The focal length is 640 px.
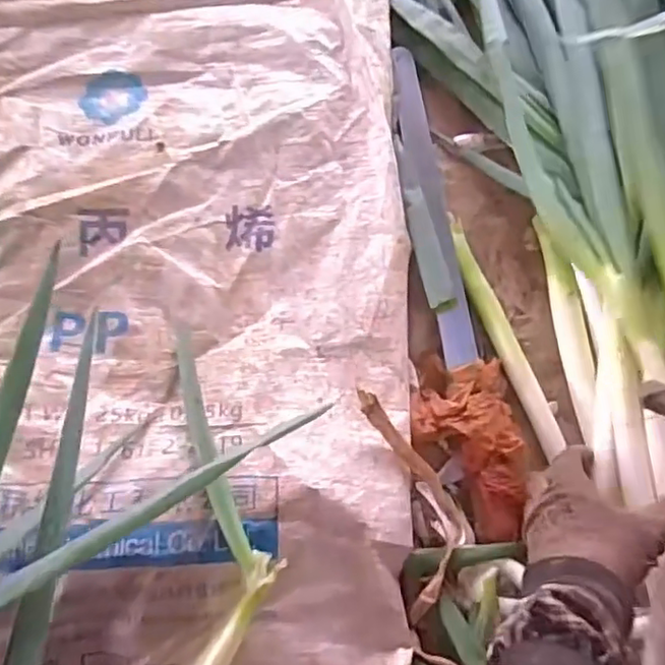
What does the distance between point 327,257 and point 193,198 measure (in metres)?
0.138

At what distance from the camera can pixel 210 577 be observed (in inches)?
18.70

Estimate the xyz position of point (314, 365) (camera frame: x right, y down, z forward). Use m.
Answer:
(-0.015, 0.028, 0.546)

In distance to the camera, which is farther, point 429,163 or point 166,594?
point 429,163

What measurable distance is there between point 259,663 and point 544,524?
0.231 m

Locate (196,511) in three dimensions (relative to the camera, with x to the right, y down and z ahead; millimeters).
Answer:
(-102, 135, 481)

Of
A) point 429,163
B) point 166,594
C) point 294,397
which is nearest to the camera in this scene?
point 166,594

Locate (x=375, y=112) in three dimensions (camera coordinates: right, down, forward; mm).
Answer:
(40, -206, 597)

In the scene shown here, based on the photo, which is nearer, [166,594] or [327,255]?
[166,594]

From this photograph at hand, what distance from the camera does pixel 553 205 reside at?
1.735 feet

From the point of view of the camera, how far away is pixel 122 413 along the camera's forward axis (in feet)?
1.703

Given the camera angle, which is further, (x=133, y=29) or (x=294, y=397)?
(x=133, y=29)

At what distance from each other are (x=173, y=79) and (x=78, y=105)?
0.094 metres

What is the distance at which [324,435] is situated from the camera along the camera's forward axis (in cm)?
51.5

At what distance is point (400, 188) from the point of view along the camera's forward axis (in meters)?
0.583

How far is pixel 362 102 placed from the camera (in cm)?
61.3

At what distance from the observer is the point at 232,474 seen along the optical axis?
493 mm

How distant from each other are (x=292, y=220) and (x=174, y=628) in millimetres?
351

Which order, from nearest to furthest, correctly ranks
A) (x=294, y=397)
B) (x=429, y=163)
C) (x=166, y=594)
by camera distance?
(x=166, y=594) → (x=294, y=397) → (x=429, y=163)

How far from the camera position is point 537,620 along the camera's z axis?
34.5cm

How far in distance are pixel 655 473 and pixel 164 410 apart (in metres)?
0.381

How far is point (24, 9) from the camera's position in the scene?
25.57 inches

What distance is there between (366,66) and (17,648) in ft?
1.772
